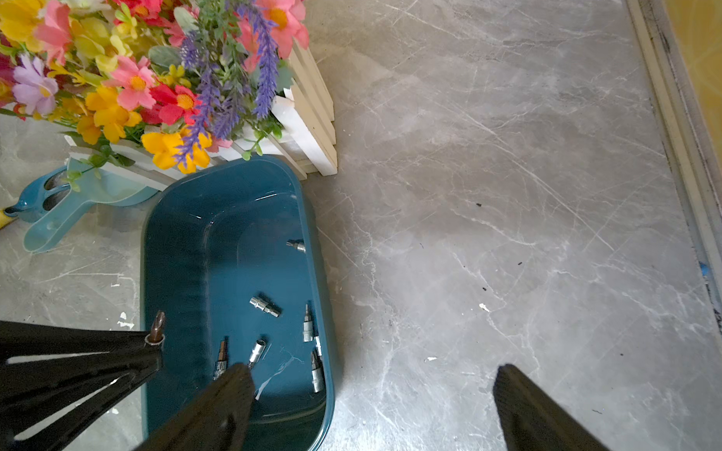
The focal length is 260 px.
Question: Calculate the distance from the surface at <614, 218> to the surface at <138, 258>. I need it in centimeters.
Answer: 53.2 centimeters

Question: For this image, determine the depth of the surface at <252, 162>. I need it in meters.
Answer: 0.254 meters

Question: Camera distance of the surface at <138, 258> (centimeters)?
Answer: 33.7 centimeters

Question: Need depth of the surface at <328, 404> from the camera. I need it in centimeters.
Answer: 19.4 centimeters

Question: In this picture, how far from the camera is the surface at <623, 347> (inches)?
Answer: 8.6 inches

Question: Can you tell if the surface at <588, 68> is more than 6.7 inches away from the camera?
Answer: Yes

